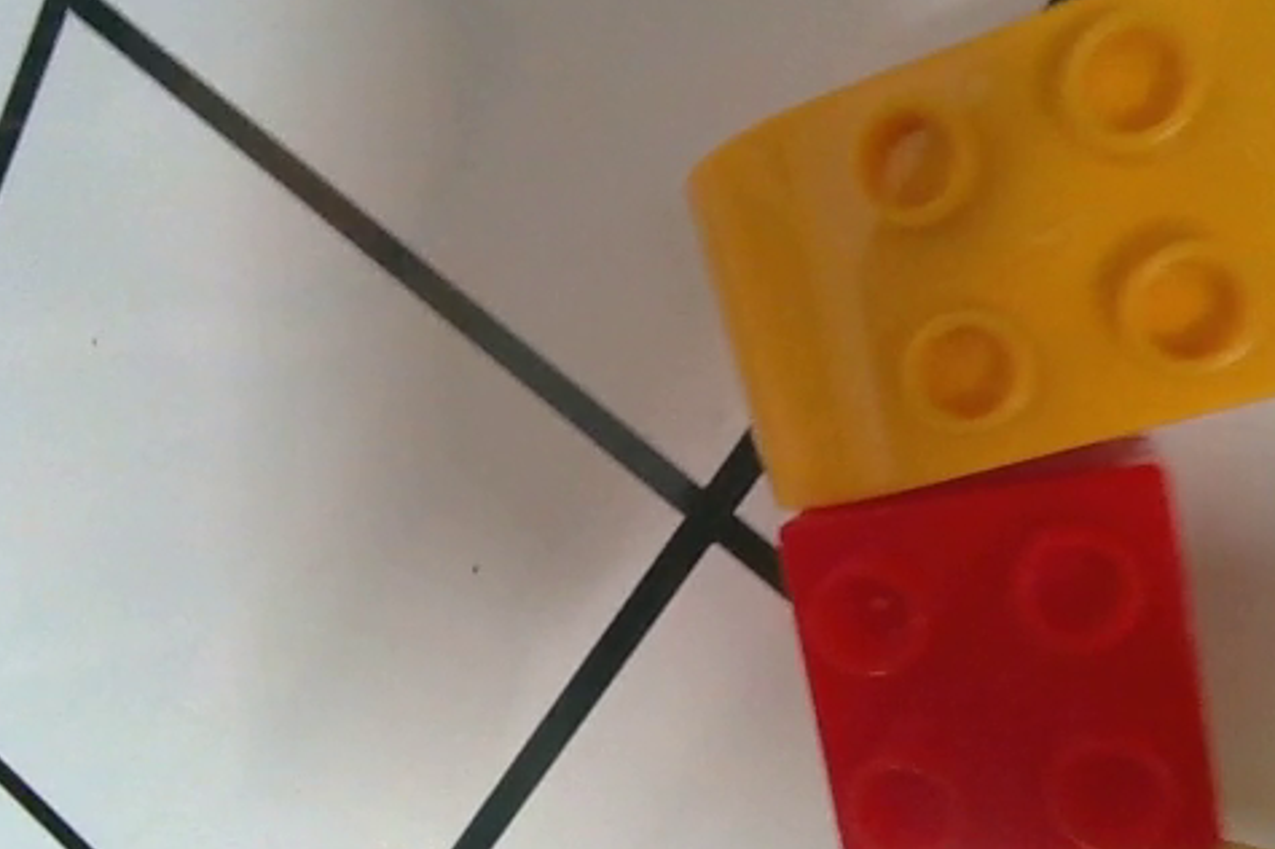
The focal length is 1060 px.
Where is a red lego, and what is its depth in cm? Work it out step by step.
Pixel: (1002, 654)
Opposite edges: (814, 710), (1193, 644)
Apparent span = sqrt((1193 - 814)^2 + (710 - 644)^2) = 385 px
Physical span: about 3.0 cm
Distance from the camera = focal length * physical span / apparent span = 1060 * 3.0 / 385 = 8.3 cm
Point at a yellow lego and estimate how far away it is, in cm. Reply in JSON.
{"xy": [1096, 197], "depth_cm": 7.8}
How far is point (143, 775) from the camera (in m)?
0.143
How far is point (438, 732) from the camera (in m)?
0.127
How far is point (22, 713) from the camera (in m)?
0.148
